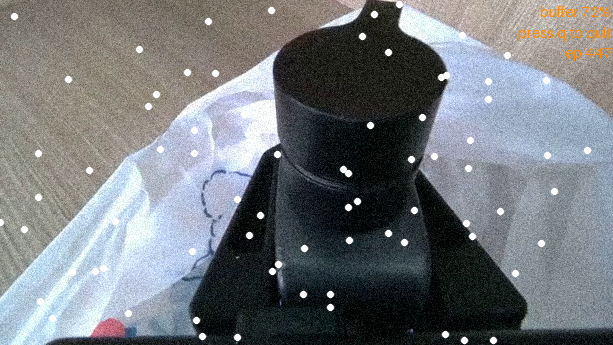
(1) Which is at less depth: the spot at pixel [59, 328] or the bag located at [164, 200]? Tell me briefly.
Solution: The spot at pixel [59, 328], by the look of it.
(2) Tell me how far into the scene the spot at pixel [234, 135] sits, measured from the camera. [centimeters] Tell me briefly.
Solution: Depth: 18.2 cm.
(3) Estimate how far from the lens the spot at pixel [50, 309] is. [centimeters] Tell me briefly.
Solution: The spot at pixel [50, 309] sits about 11.6 cm away.
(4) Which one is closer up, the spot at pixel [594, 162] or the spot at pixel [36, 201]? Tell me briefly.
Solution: It's the spot at pixel [594, 162].
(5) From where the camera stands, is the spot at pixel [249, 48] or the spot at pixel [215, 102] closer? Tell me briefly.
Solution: Closer: the spot at pixel [215, 102]
